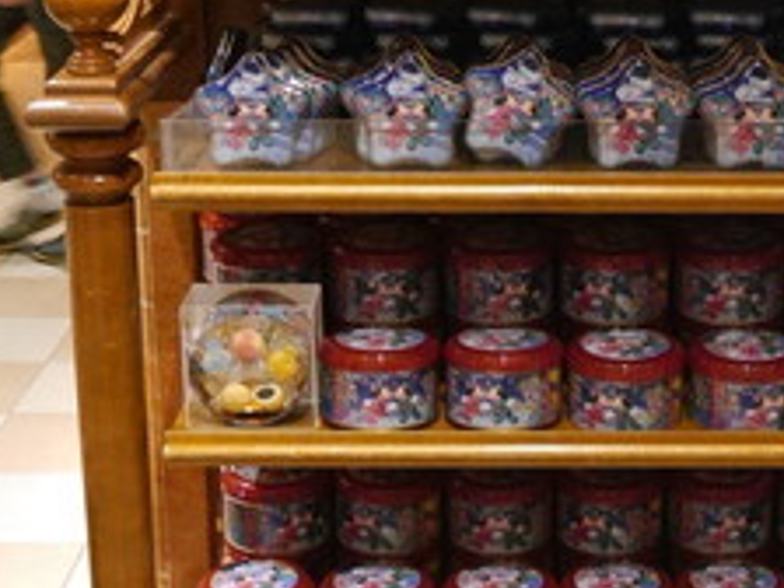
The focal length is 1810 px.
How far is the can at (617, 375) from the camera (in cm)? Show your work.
Edges: (565, 382), (682, 382)
Actual span ≈ 12.6 cm
Apparent span = 682 − 565 = 117 px
Distance from the camera = focal length × actual span ÷ apparent span = 1810 × 12.6 ÷ 117 = 194.9 cm
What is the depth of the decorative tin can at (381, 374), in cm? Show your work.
Edges: (322, 380), (438, 380)
Actual span ≈ 12.6 cm
Apparent span = 438 − 322 = 116 px
Distance from the camera = focal length × actual span ÷ apparent span = 1810 × 12.6 ÷ 116 = 196.6 cm
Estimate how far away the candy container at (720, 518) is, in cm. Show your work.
Edges: (668, 516), (773, 516)
Actual span ≈ 12.2 cm
Apparent span = 773 − 668 = 105 px
Distance from the camera = focal length × actual span ÷ apparent span = 1810 × 12.2 ÷ 105 = 210.3 cm
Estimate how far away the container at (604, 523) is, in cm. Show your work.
Edges: (557, 518), (662, 518)
Actual span ≈ 12.3 cm
Apparent span = 662 − 557 = 105 px
Distance from the camera = focal length × actual span ÷ apparent span = 1810 × 12.3 ÷ 105 = 212.0 cm
